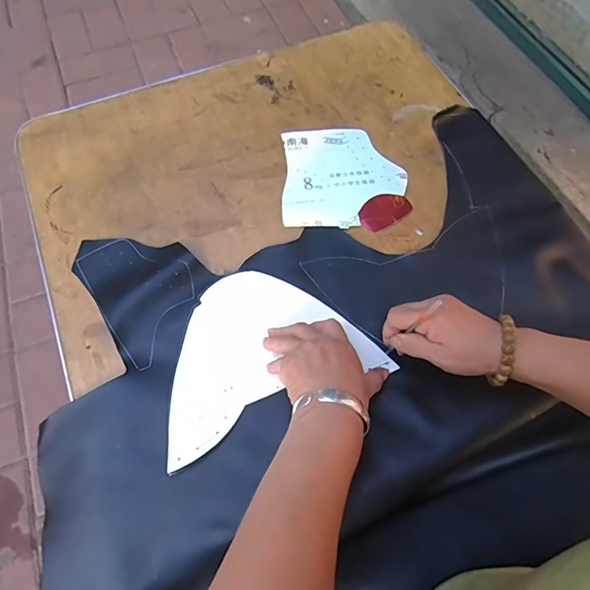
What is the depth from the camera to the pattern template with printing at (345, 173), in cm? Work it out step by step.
Opposite edges: (284, 181), (408, 180)
Real size parallel to the image plane ≈ 15.7 cm
Size in pixels = sqrt((408 - 284)^2 + (181 - 180)^2) = 124 px
Focal length ≈ 420 px
Distance = focal length * real size / size in pixels = 420 * 15.7 / 124 = 53.2 cm
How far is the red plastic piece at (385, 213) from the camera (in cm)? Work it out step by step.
Opposite edges: (360, 222), (407, 199)
Real size parallel to the image plane ≈ 6.5 cm
Size in pixels = sqrt((407 - 360)^2 + (222 - 199)^2) = 52 px
Distance = focal length * real size / size in pixels = 420 * 6.5 / 52 = 52.5 cm
